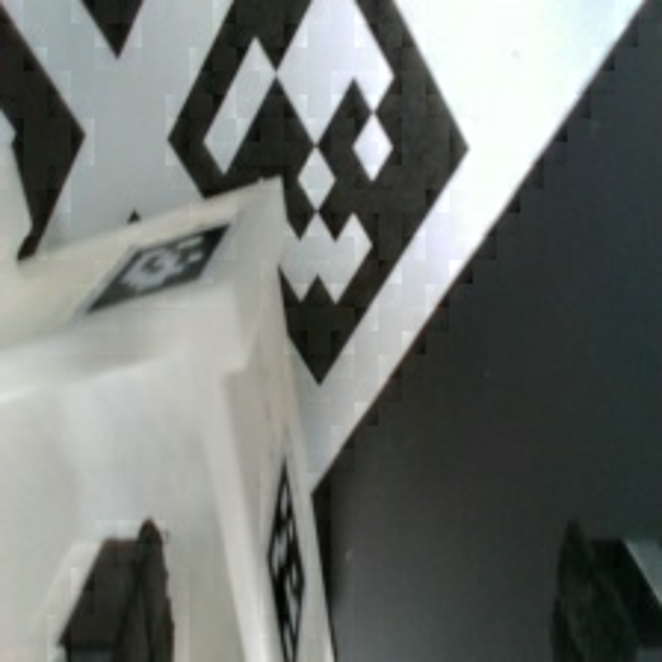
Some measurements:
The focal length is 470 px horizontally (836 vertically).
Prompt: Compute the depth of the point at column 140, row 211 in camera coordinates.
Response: 11.1 cm.

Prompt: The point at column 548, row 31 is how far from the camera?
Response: 9.8 cm.

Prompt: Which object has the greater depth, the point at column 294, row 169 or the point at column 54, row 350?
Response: The point at column 294, row 169.

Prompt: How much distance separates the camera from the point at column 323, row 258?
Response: 11.1 cm.

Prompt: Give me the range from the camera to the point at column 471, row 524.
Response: 12.4 cm.

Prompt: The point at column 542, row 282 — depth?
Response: 10.9 cm.

